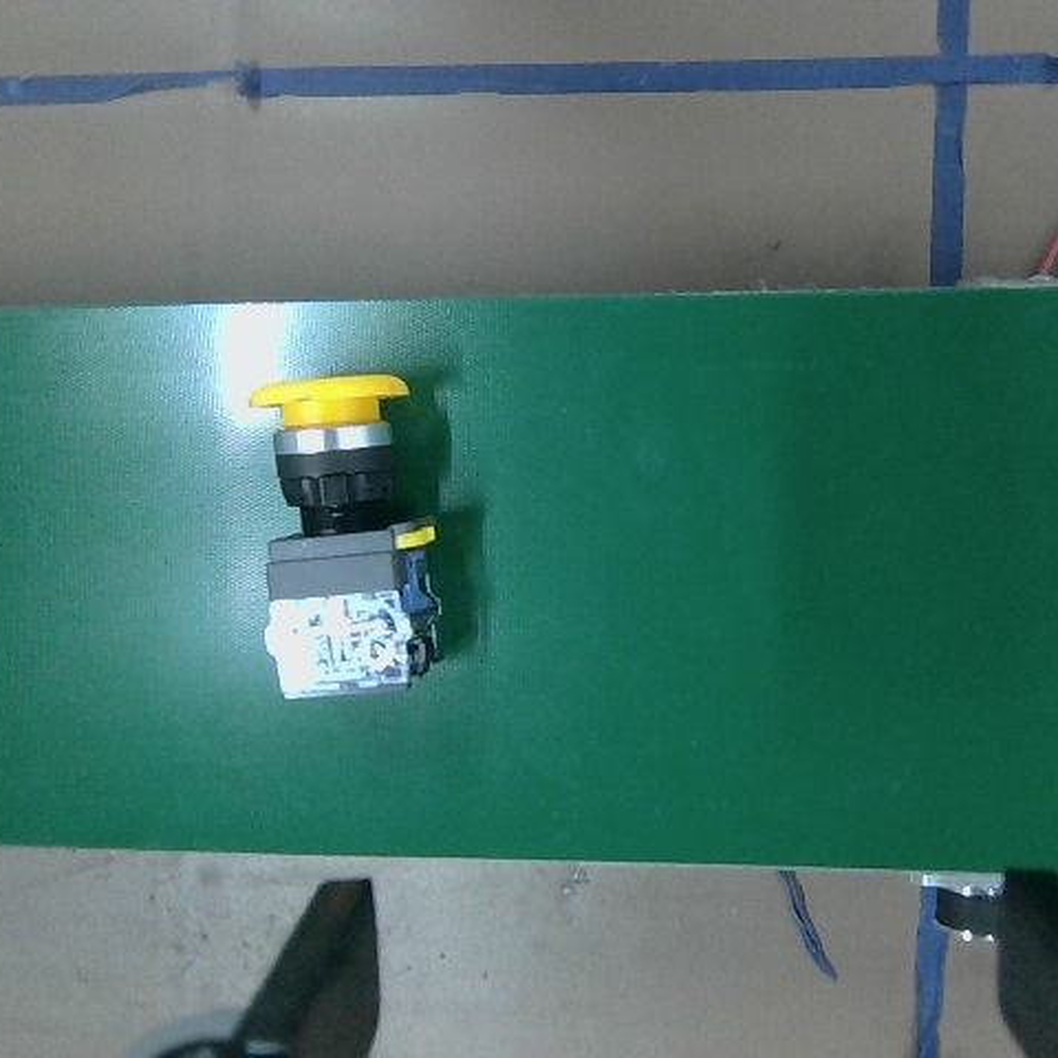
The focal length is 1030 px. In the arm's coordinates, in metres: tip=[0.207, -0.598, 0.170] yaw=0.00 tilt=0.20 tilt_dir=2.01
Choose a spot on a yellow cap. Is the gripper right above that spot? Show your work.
Yellow cap: pixel (349, 397)
Spot straight below the gripper: (689, 776)
Offset right in the picture ≈ -0.082 m
Offset up in the picture ≈ 0.099 m
Picture right, in the arm's axes = (cos(yaw), sin(yaw)) = (cos(0.00), sin(0.00)) = (1.000, 0.000)
Picture up, in the arm's axes = (-sin(yaw), cos(yaw)) = (0.000, 1.000)
Move = offset right * picture right + offset up * picture up = -0.082 * (1.000, 0.000) + 0.099 * (0.000, 1.000) = (-0.082, 0.099) m
Target = tip + move = (0.207, -0.598) + (-0.082, 0.099) = (0.125, -0.499) m
Length of the move = sqrt((-0.082)^2 + 0.099^2) = 0.129 m
Lined up (within 0.02 m)? 0.129 >= 0.02, so no
